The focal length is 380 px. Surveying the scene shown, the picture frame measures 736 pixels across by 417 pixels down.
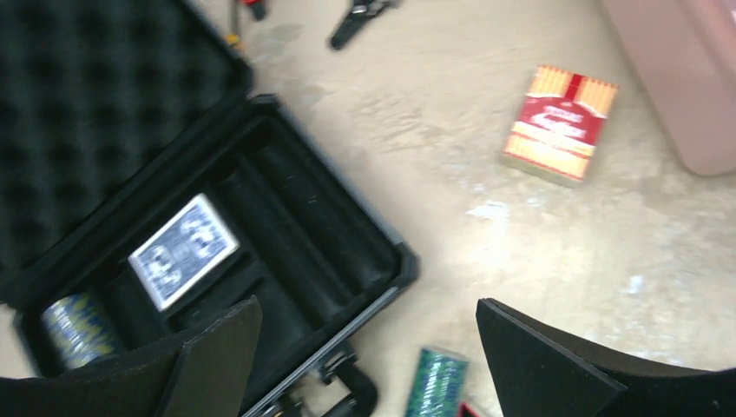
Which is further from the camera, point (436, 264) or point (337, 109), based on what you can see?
point (337, 109)

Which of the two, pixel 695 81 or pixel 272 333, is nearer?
pixel 695 81

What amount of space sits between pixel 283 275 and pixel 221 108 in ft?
0.518

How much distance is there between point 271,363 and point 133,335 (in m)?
0.140

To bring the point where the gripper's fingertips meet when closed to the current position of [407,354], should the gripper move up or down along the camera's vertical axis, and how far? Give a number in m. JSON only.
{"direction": "down", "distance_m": 0.084}

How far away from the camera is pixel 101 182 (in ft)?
1.113

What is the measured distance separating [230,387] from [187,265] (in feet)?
0.871

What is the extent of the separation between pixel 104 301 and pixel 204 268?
112 mm

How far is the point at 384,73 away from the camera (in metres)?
0.378

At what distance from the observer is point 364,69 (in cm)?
38.3

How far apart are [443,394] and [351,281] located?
11.3 centimetres

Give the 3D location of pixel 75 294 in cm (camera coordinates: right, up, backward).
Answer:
(-28.1, -7.7, -34.9)

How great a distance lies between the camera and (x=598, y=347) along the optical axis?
8.8 centimetres

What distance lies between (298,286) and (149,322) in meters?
0.149

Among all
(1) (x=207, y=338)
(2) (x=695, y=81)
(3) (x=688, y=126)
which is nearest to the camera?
(1) (x=207, y=338)

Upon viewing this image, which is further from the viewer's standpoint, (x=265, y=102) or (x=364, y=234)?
(x=265, y=102)

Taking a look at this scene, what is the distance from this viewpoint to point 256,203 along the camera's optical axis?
0.358 metres

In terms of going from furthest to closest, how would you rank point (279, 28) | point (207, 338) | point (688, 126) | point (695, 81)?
point (279, 28), point (688, 126), point (695, 81), point (207, 338)

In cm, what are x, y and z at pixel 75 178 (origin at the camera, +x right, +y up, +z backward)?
(-26.6, 3.1, -33.1)

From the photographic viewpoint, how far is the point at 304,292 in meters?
0.331

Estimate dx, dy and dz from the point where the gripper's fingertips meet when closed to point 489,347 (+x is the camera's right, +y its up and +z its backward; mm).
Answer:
(42, -11, 15)

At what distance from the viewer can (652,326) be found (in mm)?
289

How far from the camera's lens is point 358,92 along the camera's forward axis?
0.379 m

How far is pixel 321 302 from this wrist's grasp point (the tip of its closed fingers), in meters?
0.192

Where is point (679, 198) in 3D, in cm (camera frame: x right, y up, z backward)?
(24.9, 1.2, -30.4)

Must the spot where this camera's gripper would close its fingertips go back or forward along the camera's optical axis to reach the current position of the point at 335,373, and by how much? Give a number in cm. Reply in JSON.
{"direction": "forward", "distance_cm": 14.4}

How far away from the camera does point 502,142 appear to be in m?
0.341
